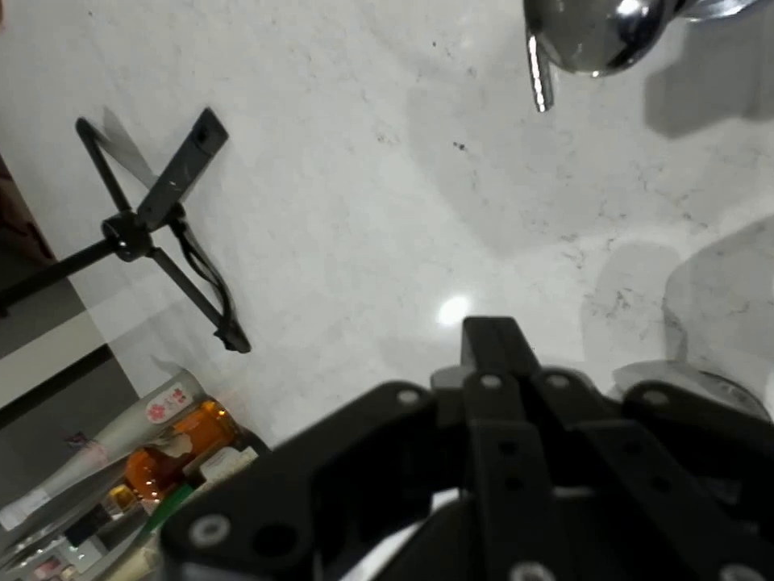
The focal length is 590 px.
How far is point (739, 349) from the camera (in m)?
0.255
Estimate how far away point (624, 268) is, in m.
0.275
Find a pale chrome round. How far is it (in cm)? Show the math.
Position in the image: (596, 35)
Endpoints: (535, 38), (658, 38)
Size in the image = 658 - 535 = 123 px
Physical size: about 3.1 cm
Distance = focal length * physical size / size in the image = 590 * 3.1 / 123 = 14.9 cm
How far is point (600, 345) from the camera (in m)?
0.311
